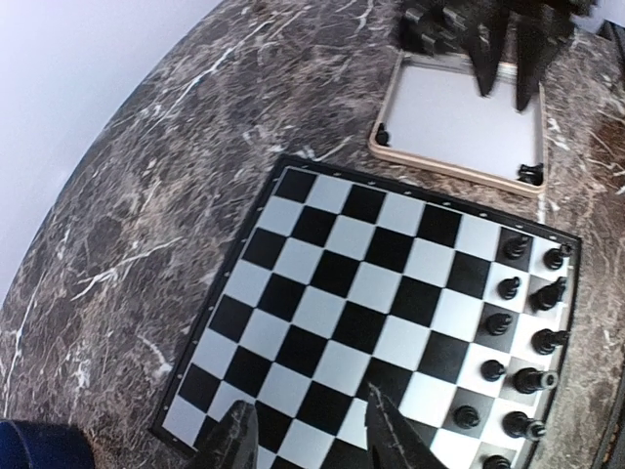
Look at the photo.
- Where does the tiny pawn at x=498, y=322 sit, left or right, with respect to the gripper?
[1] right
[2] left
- 1
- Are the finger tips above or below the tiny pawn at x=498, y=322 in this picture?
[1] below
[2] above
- 1
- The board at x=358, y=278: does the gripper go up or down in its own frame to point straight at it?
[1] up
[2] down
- 2
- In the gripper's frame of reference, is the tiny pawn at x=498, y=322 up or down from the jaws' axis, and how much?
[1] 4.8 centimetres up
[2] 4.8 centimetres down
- 2
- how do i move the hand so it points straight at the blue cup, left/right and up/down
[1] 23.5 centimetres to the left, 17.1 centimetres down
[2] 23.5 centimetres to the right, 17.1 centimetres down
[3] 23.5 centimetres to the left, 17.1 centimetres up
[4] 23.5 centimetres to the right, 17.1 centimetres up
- 1
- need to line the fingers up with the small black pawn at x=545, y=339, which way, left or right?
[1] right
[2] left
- 1
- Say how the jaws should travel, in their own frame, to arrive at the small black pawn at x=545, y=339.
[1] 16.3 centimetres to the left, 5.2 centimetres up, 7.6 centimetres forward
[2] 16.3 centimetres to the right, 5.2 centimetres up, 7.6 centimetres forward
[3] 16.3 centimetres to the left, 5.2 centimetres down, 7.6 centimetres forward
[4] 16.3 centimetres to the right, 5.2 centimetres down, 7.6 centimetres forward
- 4
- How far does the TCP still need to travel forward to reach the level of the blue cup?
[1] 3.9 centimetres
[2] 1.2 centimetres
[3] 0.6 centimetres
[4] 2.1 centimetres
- 1
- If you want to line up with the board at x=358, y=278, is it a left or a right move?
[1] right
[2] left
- 1
